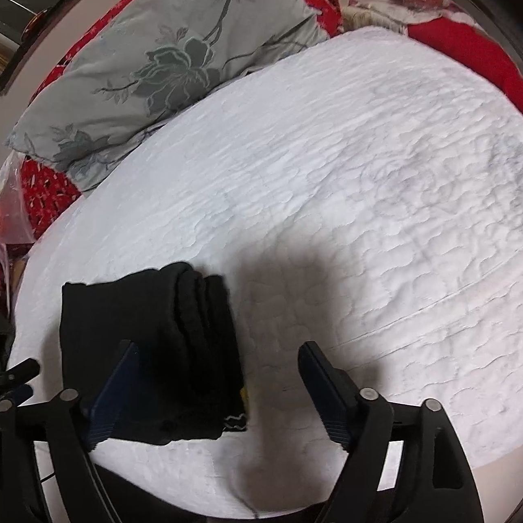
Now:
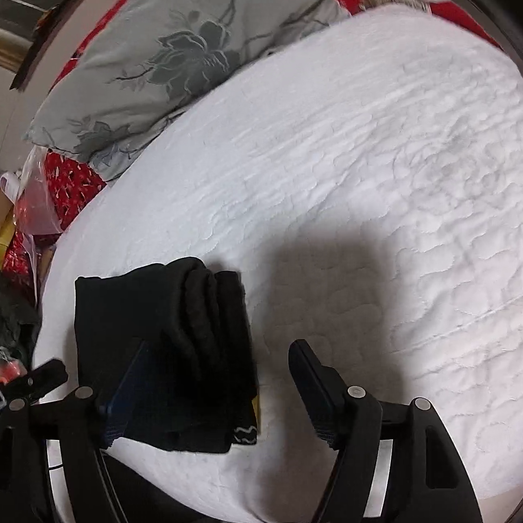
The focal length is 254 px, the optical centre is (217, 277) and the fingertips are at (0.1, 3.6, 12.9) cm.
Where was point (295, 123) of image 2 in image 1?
[273, 141]
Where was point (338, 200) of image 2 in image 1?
[311, 210]
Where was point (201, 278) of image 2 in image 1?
[192, 280]
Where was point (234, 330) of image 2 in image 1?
[222, 326]
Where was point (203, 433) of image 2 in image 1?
[198, 421]
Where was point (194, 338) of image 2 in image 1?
[186, 334]
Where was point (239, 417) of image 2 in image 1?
[229, 406]
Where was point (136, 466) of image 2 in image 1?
[124, 471]
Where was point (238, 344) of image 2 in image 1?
[226, 339]
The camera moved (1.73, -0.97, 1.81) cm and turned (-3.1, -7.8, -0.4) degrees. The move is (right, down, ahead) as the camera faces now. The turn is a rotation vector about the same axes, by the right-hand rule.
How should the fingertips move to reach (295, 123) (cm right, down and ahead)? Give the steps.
In image 1: (273, 141)
Lens distortion: too large to triangulate
Depth by eye ≈ 20.9 cm
Right of the camera ≈ 7.8 cm
Down from the camera ≈ -15.3 cm
From the fingertips = (right, down, depth) − fingertips = (7.8, -15.3, 20.9) − (0.1, 3.6, 12.9) = (7.7, -18.9, 8.0) cm
Between the fingers? no
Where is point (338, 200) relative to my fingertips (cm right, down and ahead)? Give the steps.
In image 1: (311, 210)
Lens distortion: too large to triangulate
Depth by eye ≈ 15.7 cm
Right of the camera ≈ 8.5 cm
Down from the camera ≈ -5.4 cm
From the fingertips = (right, down, depth) − fingertips = (8.5, -5.4, 15.7) − (0.1, 3.6, 12.9) = (8.4, -9.0, 2.8) cm
Between the fingers? no
